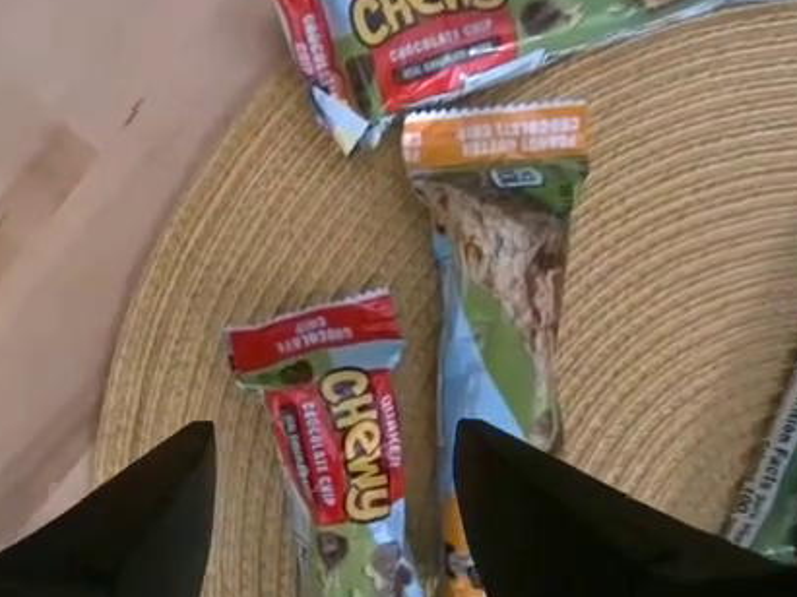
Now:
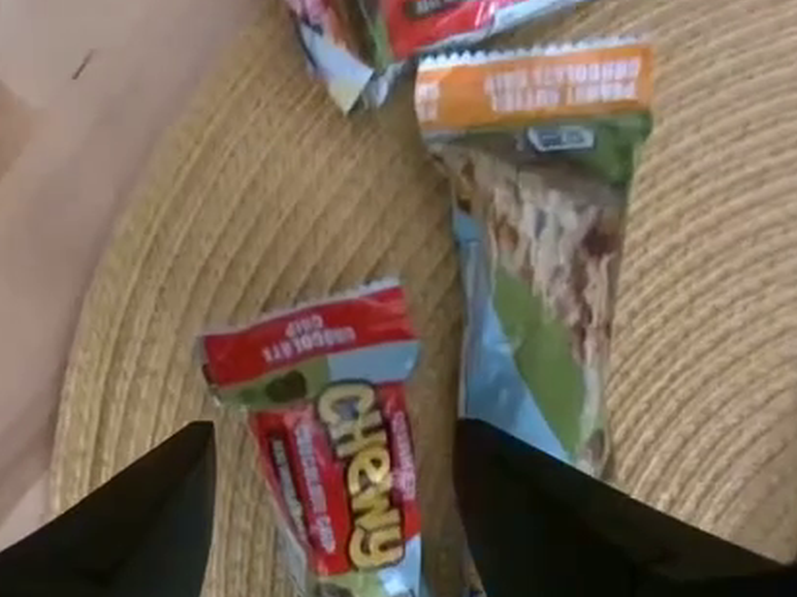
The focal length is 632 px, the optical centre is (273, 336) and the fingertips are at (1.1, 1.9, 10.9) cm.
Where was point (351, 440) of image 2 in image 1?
[348, 415]
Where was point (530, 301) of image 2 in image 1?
[492, 306]
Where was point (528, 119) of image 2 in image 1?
[491, 162]
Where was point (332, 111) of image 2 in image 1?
[335, 152]
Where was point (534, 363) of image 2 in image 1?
[496, 356]
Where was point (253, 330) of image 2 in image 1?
[269, 328]
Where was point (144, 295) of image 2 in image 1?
[179, 300]
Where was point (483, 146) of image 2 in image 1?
[455, 182]
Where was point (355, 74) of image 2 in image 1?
[355, 124]
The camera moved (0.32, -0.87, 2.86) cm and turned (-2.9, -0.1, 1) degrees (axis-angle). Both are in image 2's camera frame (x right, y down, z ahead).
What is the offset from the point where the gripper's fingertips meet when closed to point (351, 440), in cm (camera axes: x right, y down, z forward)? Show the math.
Same point in image 1: (348, 415)
Lens distortion: small
Corrected for the turn = (348, 415) rotated by (2.9, 0.1, -1) degrees = (350, 381)
Shift in y = 381 − 440 = -59 px
Pixels from centre = 381 − 336 = 45 px
Depth = (focal length × move down − pixels from centre × move ahead) ÷ shift = (632 × (-0.87) − 45 × 2.86) ÷ (-59) = (-549.84 − 128.7) ÷ (-59) = -678.54 ÷ (-59) = 11.5 cm
Right of the camera = (x − centre x) × depth ÷ focal length = (351 − 273) × 11.5 ÷ 632 = 1.4 cm
Down from the camera = (y − centre y) × depth ÷ focal length = (440 − 336) × 11.5 ÷ 632 = 1.9 cm
Offset = (right, down, depth) − fingertips = (1.4, 1.9, 11.5) − (1.1, 1.9, 10.9) = (0.3, 0.0, 0.6) cm
Between the fingers? maybe
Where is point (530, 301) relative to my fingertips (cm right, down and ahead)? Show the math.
Same point in image 1: (492, 306)
Lens distortion: small
Corrected for the turn = (492, 306) rotated by (2.9, 0.1, -1) degrees = (493, 270)
Shift in x = 493 − 530 = -37 px
Pixels from centre = 493 − 273 = 220 px
Depth = (focal length × move right − pixels from centre × move ahead) ÷ shift = (632 × 0.32 − 220 × 2.86) ÷ (-37) = (202.24 − 629.2) ÷ (-37) = -426.96 ÷ (-37) = 11.5 cm
Right of the camera = (x − centre x) × depth ÷ focal length = (530 − 273) × 11.5 ÷ 632 = 4.7 cm
Down from the camera = (y − centre y) × depth ÷ focal length = (301 − 336) × 11.5 ÷ 632 = -0.6 cm
Offset = (right, down, depth) − fingertips = (4.7, -0.6, 11.5) − (1.1, 1.9, 10.9) = (3.6, -2.5, 0.6) cm
Between the fingers? no
